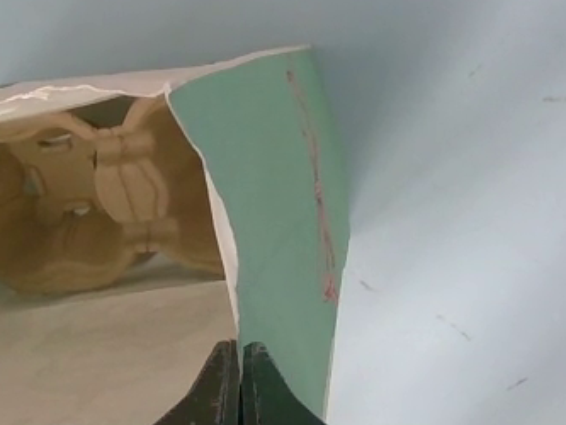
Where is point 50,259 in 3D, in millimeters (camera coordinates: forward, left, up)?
(364, 130, -25)

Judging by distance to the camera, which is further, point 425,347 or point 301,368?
point 425,347

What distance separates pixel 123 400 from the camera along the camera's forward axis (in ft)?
0.836

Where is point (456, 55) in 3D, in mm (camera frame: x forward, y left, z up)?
(352, -87, 80)

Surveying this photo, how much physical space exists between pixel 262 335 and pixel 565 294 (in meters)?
0.268

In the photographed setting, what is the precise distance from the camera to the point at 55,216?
0.370 m

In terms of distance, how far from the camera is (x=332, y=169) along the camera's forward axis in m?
0.323

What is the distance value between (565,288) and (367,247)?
10.8cm

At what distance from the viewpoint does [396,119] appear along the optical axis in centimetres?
36.2

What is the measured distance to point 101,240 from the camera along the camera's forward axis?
363mm

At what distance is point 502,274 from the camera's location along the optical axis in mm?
370

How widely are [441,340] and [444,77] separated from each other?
14.5 centimetres

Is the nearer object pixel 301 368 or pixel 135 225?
pixel 301 368

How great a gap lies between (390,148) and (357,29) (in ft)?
0.208

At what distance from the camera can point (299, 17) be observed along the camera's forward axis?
0.359 m

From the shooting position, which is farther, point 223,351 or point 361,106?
point 361,106

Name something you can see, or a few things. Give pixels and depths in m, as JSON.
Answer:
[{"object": "carrier", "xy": [79, 198], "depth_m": 0.366}]

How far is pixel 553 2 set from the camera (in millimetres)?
341
